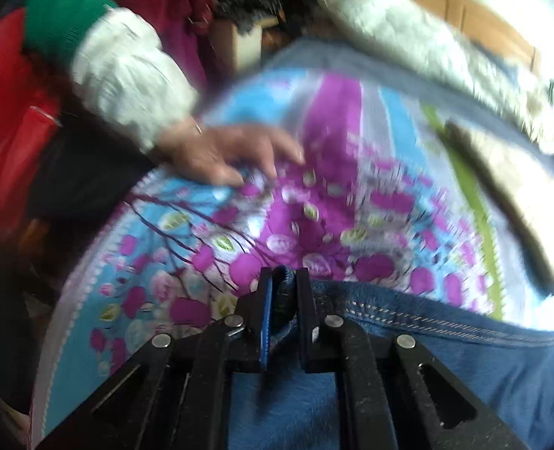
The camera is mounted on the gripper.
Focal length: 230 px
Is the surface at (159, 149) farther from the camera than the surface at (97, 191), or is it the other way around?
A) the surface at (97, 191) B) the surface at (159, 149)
A)
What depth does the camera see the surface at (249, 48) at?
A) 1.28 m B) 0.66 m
B)
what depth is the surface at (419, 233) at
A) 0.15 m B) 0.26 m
A)
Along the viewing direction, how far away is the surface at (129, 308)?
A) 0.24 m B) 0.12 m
B)
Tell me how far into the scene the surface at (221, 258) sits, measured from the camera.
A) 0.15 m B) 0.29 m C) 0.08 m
A)
